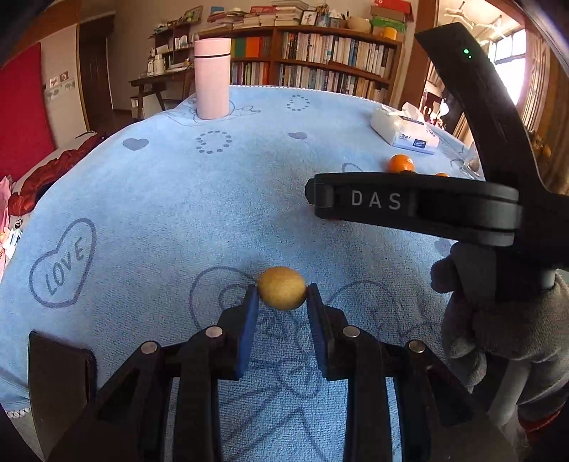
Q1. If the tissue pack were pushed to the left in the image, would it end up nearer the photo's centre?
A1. yes

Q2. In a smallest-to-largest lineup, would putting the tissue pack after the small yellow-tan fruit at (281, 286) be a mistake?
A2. no

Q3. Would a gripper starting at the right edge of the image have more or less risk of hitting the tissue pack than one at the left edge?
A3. more

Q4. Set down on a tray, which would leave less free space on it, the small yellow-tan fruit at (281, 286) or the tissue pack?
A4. the tissue pack

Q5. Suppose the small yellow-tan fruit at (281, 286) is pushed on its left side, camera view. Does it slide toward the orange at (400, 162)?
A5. yes

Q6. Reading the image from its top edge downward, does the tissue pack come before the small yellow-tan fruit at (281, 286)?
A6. yes

